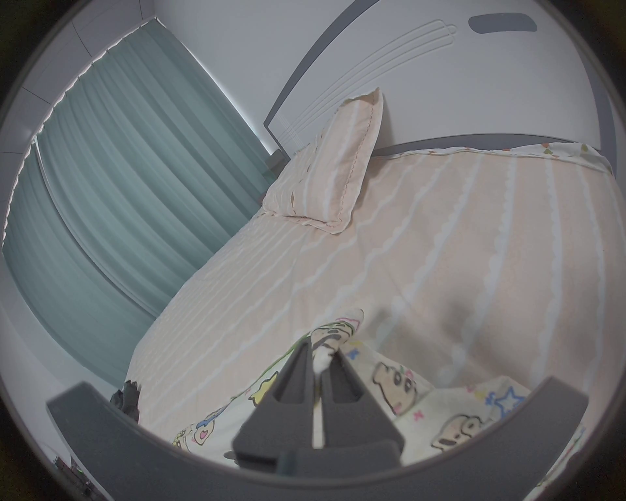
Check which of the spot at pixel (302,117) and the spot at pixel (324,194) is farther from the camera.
the spot at pixel (302,117)
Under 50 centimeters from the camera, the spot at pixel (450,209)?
yep
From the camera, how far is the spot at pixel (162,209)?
roughly 101.6 centimeters
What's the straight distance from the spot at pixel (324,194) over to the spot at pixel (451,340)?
roughly 35.8 centimeters
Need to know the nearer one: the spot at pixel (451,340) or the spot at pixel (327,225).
the spot at pixel (451,340)
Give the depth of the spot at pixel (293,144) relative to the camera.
roughly 90.3 centimeters
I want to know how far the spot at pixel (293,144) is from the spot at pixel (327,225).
roughly 79.2 centimeters
